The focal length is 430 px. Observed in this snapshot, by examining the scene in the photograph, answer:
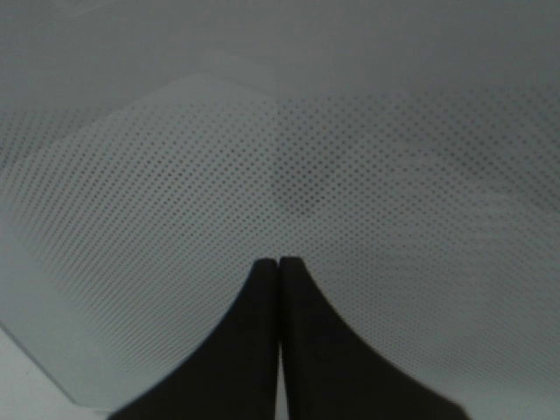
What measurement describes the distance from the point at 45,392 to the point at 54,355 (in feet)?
0.18

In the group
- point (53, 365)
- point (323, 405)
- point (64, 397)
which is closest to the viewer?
point (323, 405)

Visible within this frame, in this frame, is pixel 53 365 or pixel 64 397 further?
pixel 64 397

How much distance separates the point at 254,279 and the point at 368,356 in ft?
0.12

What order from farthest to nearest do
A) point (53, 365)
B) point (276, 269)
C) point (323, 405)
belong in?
point (53, 365) > point (276, 269) > point (323, 405)

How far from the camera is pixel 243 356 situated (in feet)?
0.24

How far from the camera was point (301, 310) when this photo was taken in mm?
89

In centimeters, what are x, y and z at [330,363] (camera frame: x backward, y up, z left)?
(-7.1, -2.8, -0.8)

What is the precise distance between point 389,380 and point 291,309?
2.8 cm

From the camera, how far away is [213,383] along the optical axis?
0.07 m

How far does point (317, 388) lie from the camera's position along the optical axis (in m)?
0.06

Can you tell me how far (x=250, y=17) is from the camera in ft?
0.46

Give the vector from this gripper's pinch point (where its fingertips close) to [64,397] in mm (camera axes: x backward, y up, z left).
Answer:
(-167, -105, 142)

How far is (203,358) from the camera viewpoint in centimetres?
7.4

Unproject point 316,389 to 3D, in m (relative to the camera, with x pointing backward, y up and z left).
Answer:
(-0.063, -0.029, -0.005)

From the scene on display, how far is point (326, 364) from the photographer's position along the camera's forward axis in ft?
0.23

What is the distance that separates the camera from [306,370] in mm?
69

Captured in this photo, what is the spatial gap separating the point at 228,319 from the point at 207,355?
0.039 feet

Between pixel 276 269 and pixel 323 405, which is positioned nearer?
pixel 323 405

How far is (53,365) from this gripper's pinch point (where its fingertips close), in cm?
21.5

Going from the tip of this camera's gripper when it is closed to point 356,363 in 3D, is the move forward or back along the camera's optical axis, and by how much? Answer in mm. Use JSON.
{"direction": "back", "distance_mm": 50}

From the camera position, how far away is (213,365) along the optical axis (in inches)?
2.81

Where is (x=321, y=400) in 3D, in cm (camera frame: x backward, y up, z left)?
(-5.9, -2.9, -0.6)

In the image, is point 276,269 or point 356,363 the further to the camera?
point 276,269
